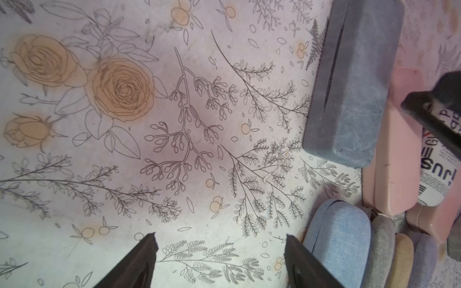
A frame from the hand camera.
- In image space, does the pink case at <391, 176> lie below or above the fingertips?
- In the photo, the pink case at <391, 176> is above the fingertips.
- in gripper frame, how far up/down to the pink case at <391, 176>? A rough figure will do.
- It's 0.02 meters down in the gripper's frame.
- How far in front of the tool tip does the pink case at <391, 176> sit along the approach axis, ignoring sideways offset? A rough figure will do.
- Approximately 0.09 meters.
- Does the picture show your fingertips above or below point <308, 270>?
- The fingertips appear above point <308, 270> in the picture.
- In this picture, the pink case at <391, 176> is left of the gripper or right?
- Right, as far as I can tell.
